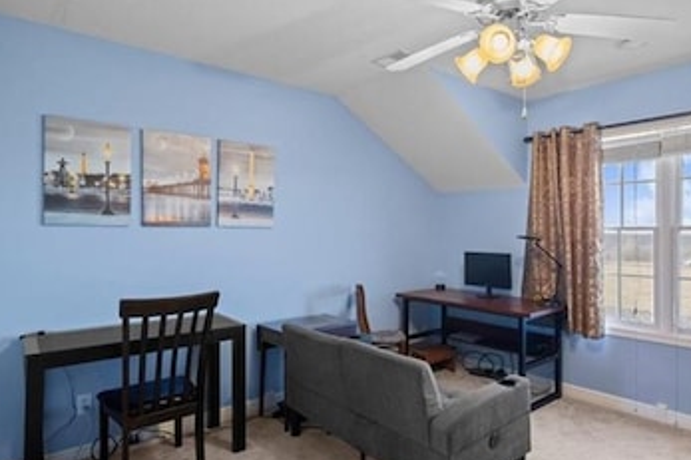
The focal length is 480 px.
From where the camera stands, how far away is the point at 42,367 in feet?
8.43

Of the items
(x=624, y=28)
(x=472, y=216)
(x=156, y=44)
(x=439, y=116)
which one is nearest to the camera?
(x=624, y=28)

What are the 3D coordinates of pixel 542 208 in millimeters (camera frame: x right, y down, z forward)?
(1725, -191, 3947)

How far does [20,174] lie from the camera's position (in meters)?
3.00

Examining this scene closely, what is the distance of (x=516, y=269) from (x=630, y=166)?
1.30 m

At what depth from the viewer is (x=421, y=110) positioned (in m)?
3.95

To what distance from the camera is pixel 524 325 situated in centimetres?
357

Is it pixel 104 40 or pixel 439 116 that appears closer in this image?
pixel 104 40

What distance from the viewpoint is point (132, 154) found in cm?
331

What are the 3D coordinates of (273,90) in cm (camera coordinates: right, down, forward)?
(-51, -109, 389)

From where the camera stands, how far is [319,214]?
13.6 feet

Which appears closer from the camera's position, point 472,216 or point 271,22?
point 271,22

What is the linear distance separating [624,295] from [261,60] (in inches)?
128

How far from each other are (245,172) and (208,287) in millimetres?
884

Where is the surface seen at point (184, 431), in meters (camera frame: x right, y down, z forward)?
(-1.02, 1.33, 3.41)

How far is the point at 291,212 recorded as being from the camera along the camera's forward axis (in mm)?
3996

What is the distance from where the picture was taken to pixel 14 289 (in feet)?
9.76

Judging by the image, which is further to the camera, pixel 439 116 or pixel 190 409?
pixel 439 116

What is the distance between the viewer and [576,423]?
3.24 meters

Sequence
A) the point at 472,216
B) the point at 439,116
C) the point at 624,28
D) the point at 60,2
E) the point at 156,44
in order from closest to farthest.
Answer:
the point at 624,28, the point at 60,2, the point at 156,44, the point at 439,116, the point at 472,216

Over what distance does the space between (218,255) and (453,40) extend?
90.1 inches

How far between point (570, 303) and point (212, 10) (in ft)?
10.6

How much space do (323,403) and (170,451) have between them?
1.03 meters
